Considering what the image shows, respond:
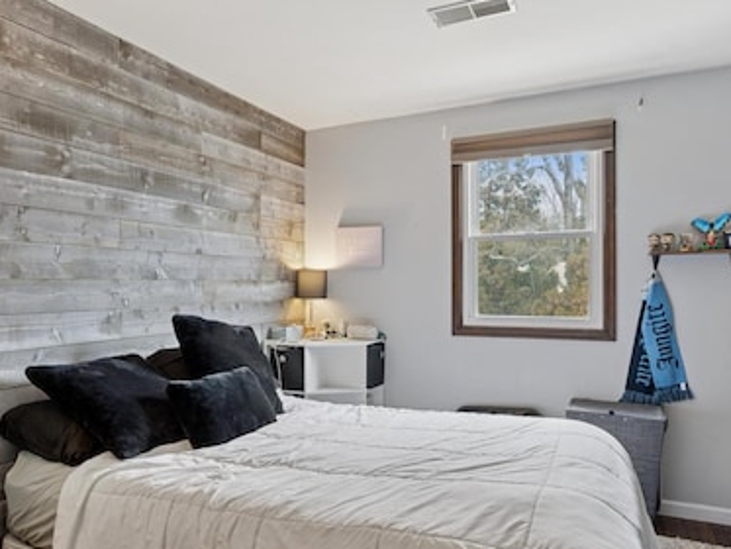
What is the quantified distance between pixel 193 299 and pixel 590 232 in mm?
2472

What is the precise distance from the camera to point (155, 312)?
3095 mm

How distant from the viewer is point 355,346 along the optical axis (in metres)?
4.02

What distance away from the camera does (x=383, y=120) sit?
4.46 m

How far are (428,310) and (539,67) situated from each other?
1.65 m

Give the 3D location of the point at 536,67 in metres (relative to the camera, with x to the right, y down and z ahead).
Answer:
(0.93, -1.14, 3.61)

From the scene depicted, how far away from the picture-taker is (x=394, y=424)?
2761 mm

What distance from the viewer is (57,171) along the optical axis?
2542mm

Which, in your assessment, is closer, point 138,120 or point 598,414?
point 138,120

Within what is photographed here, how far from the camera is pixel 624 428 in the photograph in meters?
3.52

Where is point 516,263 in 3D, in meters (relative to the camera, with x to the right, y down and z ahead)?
(0.98, -0.06, 4.19)

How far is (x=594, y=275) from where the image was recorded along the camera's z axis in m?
3.98

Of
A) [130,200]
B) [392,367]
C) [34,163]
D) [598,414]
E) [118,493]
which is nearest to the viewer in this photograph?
[118,493]

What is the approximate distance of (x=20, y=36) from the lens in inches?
94.4

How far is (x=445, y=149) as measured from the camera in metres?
4.29

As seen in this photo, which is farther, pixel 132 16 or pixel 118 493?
pixel 132 16

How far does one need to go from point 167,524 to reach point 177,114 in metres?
2.29

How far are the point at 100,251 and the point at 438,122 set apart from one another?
2.49 meters

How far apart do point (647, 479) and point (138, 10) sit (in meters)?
3.49

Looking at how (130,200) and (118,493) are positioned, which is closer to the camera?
(118,493)

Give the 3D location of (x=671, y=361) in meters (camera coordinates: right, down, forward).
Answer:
(1.74, 0.51, 3.73)

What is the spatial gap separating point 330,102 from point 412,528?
309cm

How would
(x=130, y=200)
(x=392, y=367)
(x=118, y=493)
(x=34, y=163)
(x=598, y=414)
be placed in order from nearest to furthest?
1. (x=118, y=493)
2. (x=34, y=163)
3. (x=130, y=200)
4. (x=598, y=414)
5. (x=392, y=367)
